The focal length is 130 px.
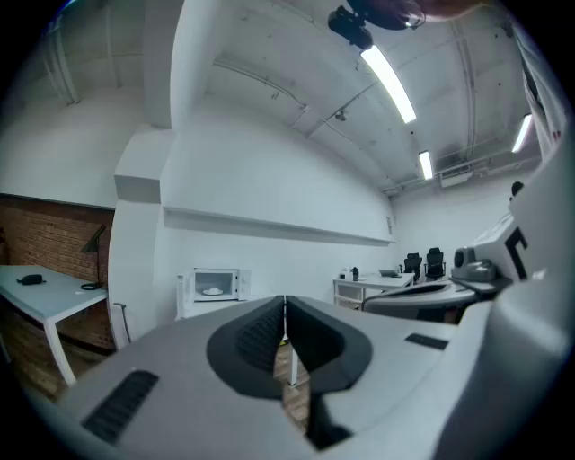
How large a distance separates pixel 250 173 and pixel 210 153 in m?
0.461

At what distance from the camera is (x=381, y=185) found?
3480 mm

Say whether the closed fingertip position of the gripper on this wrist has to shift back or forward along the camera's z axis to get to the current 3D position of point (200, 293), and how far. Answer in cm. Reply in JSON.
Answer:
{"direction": "forward", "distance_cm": 74.6}

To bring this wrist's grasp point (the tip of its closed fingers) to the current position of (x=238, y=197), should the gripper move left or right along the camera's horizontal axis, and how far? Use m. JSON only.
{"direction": "left", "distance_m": 0.480}

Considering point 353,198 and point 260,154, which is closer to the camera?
point 260,154

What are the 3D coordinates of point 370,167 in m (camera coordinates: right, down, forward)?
(2.004, -1.477, 2.801)

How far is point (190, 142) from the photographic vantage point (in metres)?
1.038

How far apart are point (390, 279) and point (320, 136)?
100.33 inches

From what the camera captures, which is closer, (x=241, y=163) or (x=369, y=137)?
(x=241, y=163)

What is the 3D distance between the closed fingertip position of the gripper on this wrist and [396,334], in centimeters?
8.1

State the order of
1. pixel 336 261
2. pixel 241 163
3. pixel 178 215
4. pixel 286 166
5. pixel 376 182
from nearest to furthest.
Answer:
pixel 178 215 < pixel 241 163 < pixel 286 166 < pixel 336 261 < pixel 376 182

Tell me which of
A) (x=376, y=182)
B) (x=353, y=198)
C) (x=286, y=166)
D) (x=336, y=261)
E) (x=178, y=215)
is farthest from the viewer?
(x=376, y=182)

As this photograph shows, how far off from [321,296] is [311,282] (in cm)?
29.6

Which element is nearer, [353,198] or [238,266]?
[238,266]

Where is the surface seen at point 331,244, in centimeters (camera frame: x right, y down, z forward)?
(70.3, 25.5, 206.7)

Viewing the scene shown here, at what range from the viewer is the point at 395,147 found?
2.247 meters

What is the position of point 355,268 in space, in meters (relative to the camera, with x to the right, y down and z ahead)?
(0.970, 0.566, 1.775)

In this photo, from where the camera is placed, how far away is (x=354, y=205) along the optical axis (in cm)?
243.4

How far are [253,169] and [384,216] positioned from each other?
3776 millimetres

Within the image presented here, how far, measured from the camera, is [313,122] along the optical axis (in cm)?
179.6

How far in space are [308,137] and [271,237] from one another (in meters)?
1.796

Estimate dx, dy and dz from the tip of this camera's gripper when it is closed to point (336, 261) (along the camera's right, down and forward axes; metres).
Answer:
(0.780, 0.481, 1.959)

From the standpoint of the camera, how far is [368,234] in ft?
8.430

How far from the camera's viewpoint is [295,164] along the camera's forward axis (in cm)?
175.5

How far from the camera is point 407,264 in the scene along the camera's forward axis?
9.262ft

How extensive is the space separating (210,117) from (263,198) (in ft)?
3.886

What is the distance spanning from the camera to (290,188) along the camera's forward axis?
1626 mm
